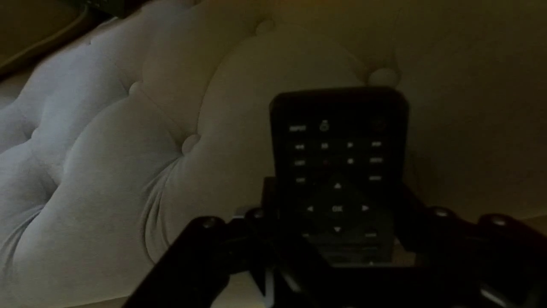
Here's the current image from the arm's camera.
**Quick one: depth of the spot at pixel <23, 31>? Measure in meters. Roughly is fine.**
Approximately 0.44 m.

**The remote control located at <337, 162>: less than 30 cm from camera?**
Yes.

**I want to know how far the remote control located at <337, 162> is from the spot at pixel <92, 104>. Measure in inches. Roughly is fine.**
Just about 12 in.

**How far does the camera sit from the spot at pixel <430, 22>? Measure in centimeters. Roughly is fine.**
It's roughly 21 cm from the lens.

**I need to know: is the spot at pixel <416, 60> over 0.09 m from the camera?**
Yes.

